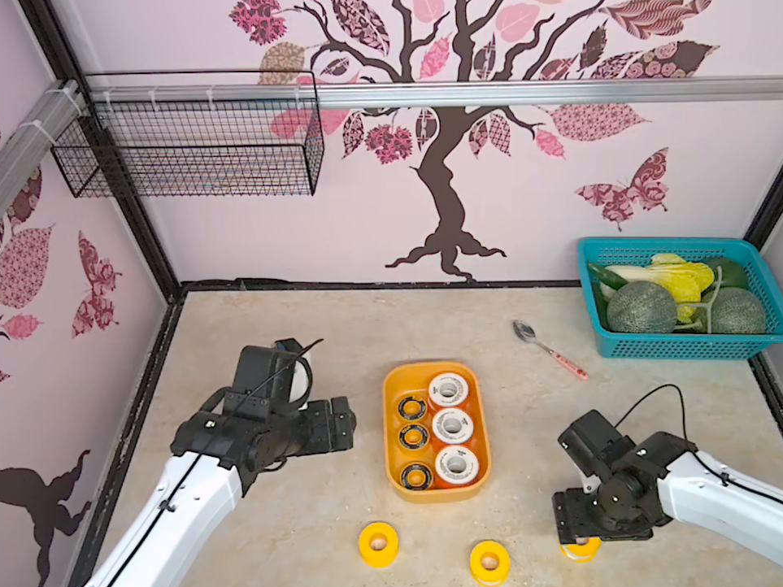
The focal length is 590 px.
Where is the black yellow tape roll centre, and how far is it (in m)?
(419, 476), 0.946 m
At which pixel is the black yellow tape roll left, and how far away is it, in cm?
(413, 437), 100.2 cm
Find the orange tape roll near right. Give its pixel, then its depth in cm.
(454, 465), 92.9 cm
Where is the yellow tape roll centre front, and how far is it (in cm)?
(497, 576), 84.8 cm
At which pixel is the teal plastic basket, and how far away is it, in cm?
(647, 297), 102.7 cm
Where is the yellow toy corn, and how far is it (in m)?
(687, 282), 1.109 m
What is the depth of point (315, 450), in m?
0.724
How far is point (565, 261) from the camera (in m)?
1.245
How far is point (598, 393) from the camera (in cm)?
106.5
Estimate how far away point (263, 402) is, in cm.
61.1
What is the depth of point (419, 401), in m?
1.030
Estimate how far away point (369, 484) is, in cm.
95.4
